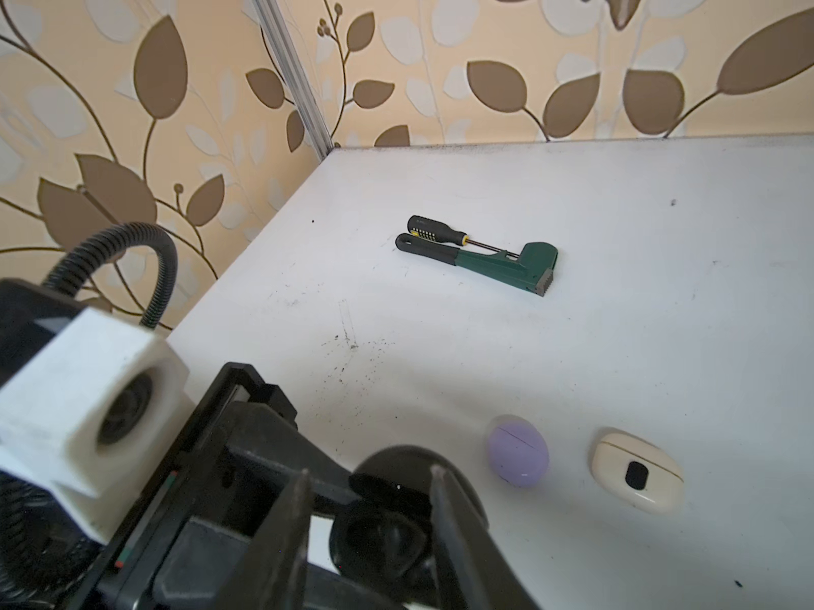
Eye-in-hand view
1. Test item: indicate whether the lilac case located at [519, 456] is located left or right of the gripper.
Right
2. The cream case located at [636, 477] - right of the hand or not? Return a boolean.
True
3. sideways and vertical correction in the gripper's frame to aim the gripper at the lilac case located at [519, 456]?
5.3 inches right, 6.4 inches down
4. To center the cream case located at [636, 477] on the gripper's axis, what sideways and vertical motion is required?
7.8 inches right, 5.4 inches down
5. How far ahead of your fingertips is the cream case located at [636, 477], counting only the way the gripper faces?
4.3 inches
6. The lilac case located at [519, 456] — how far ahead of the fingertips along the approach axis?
5.9 inches
